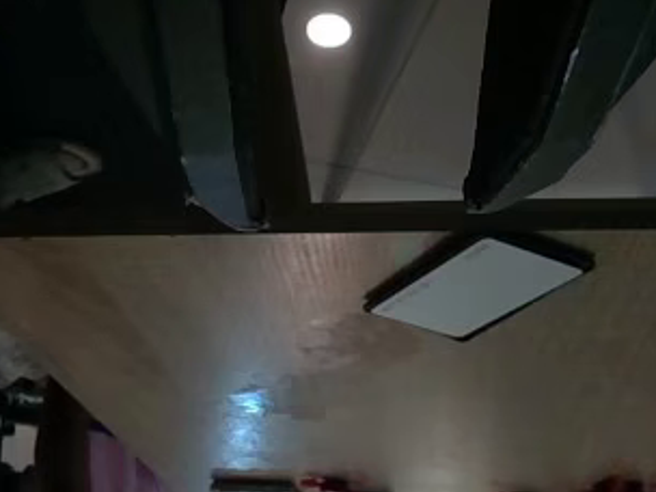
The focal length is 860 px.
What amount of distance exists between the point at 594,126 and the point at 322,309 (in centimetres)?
33.0

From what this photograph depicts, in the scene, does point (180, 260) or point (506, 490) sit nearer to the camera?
point (180, 260)

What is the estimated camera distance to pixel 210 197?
0.093m

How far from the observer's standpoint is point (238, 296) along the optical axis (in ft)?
1.323

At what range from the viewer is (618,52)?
0.078 m

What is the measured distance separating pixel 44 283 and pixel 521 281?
0.216 meters

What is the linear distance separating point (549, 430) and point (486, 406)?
2.61 inches

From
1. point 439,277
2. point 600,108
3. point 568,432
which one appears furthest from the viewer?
point 568,432

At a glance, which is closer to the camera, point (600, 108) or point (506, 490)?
point (600, 108)

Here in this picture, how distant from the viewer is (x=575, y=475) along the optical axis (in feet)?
2.143

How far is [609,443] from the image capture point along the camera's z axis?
1.898 ft

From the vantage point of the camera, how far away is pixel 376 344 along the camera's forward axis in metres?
0.444

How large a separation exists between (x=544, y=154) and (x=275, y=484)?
2.191 ft

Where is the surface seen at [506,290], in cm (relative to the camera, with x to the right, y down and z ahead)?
(7.7, 2.0, 37.7)

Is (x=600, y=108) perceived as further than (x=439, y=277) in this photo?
No

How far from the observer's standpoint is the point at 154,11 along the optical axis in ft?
0.233

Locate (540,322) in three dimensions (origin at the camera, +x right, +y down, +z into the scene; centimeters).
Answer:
(10.2, 3.7, 41.6)

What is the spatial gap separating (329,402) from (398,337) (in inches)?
4.35

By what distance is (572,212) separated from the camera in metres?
0.343

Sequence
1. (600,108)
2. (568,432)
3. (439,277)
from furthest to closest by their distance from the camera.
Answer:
1. (568,432)
2. (439,277)
3. (600,108)

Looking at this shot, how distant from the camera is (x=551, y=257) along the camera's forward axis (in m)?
0.353

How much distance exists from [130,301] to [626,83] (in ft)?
1.155

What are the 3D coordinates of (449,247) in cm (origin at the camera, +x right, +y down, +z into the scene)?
(4.9, 0.1, 35.5)
